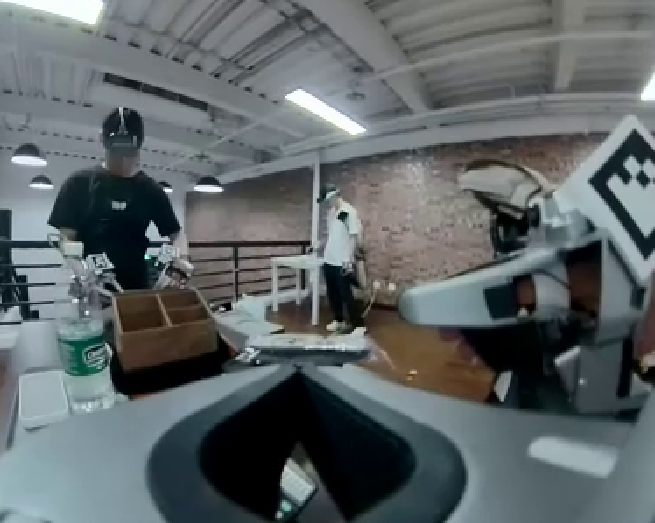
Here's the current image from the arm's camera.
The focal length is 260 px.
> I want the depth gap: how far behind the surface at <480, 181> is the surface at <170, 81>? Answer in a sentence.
The extra depth of the surface at <170, 81> over the surface at <480, 181> is 1.44 meters.
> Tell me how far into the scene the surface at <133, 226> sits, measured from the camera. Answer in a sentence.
The surface at <133, 226> lies at roughly 0.92 meters from the camera.
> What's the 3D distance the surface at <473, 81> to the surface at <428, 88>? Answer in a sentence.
The surface at <473, 81> and the surface at <428, 88> sit about 0.58 meters from each other.
